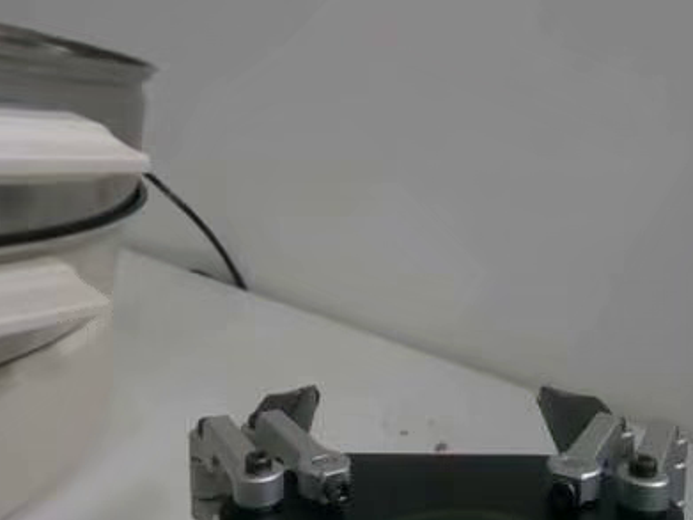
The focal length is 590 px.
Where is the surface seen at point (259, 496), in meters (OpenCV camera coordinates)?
(-0.021, 0.057, 0.143)

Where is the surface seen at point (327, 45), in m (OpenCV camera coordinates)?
(-0.018, -0.206, 0.571)

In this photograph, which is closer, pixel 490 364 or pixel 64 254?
pixel 64 254

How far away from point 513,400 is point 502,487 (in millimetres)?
383

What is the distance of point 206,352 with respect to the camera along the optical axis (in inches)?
19.63

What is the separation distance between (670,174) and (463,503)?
0.428 meters

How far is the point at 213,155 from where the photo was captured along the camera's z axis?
2.113 ft

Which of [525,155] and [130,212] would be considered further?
[525,155]

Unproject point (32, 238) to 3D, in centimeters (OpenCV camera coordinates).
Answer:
(-12.2, -0.8, 24.2)

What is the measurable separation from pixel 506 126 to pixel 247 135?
0.876ft

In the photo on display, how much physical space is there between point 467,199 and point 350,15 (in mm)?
206

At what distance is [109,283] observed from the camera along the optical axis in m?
0.326

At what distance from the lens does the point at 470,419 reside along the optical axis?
0.468 metres

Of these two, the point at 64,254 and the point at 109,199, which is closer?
the point at 64,254

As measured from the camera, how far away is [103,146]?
22.5 cm

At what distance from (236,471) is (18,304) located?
122 mm

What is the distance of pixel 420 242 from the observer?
569 millimetres

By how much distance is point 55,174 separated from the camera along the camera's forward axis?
20.3 cm

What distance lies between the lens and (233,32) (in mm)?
609

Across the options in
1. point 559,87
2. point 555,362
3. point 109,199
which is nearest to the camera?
point 109,199

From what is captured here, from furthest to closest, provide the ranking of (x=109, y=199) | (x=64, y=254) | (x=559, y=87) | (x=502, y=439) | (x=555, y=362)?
(x=555, y=362) → (x=559, y=87) → (x=502, y=439) → (x=109, y=199) → (x=64, y=254)

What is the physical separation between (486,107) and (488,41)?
56mm

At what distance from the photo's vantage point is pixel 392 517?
13.8cm
